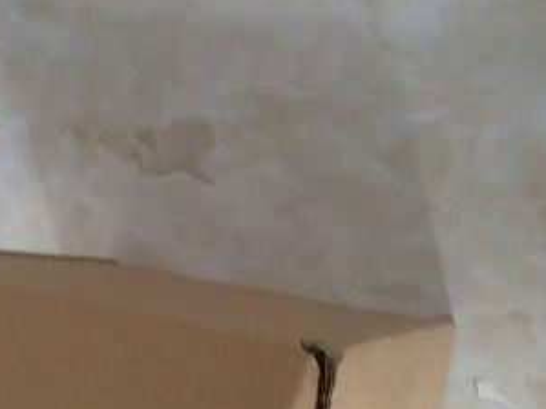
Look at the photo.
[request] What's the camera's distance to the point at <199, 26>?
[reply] About 31.9 centimetres.
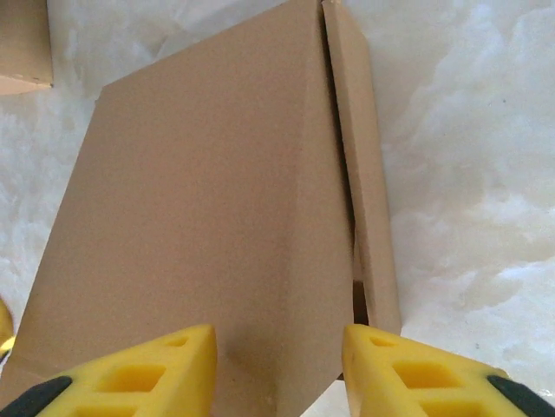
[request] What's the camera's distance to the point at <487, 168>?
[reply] About 15.2 centimetres.
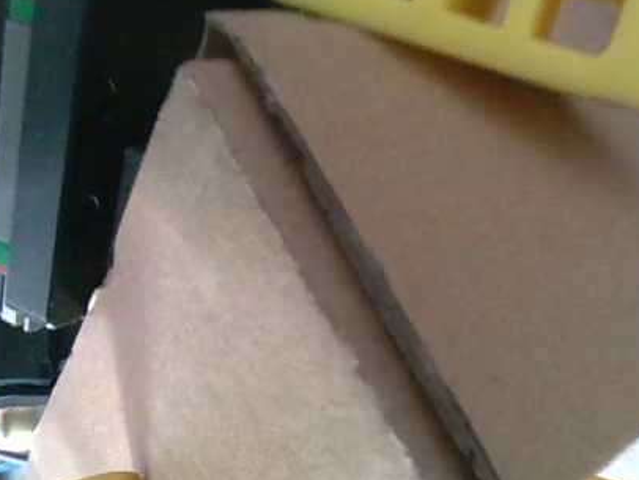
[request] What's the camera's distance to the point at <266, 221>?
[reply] About 6.3 centimetres.
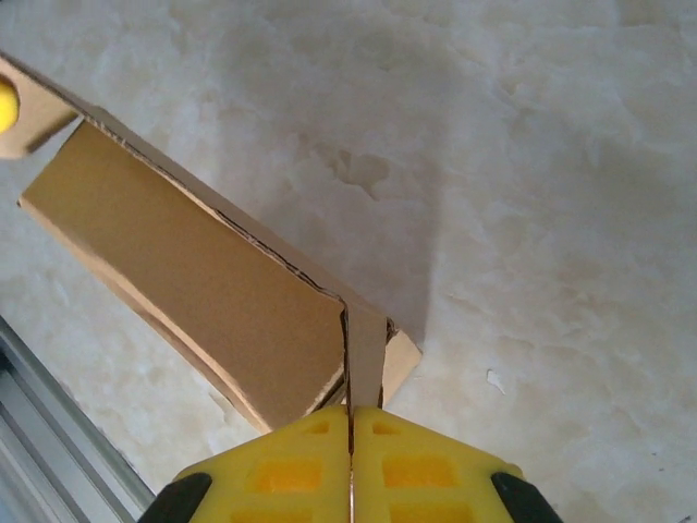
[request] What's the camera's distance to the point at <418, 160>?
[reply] About 28.7 centimetres.
